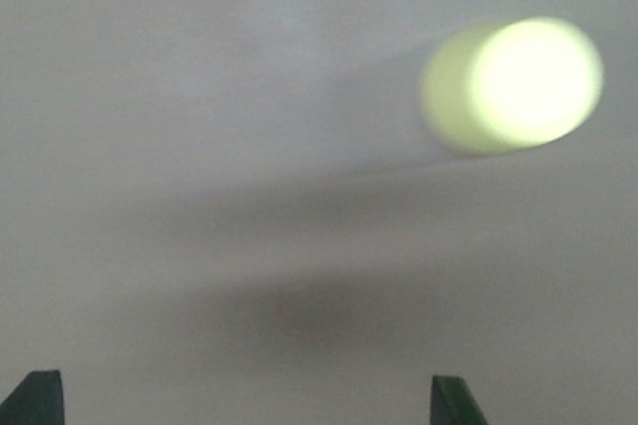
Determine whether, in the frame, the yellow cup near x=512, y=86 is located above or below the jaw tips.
above
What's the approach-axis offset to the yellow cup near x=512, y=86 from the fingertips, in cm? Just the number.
12.7
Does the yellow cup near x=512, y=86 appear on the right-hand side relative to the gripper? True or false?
true
